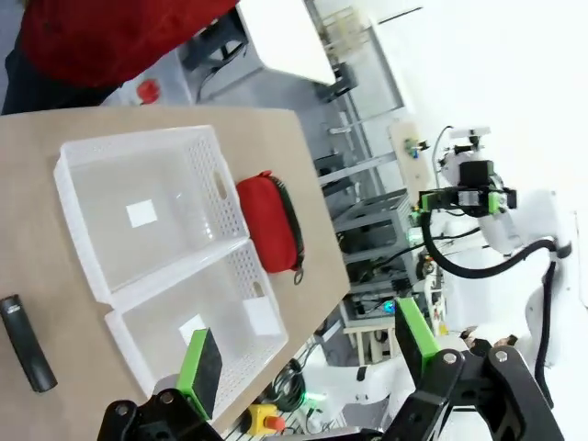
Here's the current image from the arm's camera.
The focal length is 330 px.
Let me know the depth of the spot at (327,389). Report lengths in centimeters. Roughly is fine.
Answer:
Depth: 87 cm.
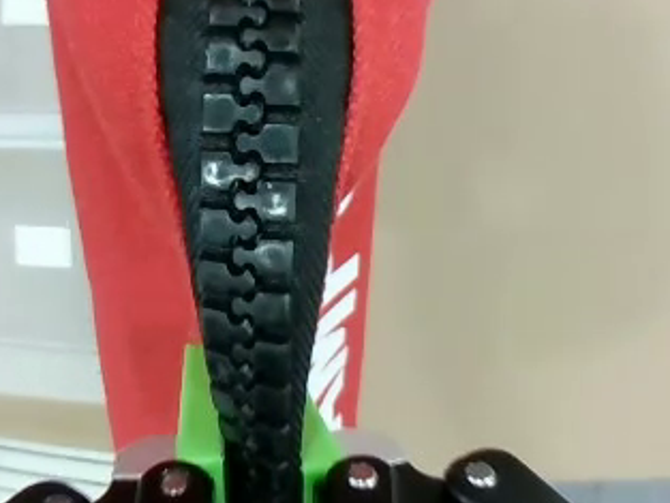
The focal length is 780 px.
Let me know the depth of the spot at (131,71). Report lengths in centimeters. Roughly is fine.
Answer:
Depth: 10 cm.
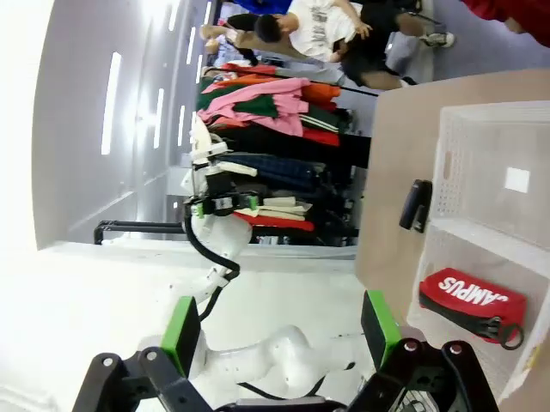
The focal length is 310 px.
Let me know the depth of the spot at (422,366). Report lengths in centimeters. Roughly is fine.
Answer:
Depth: 9 cm.
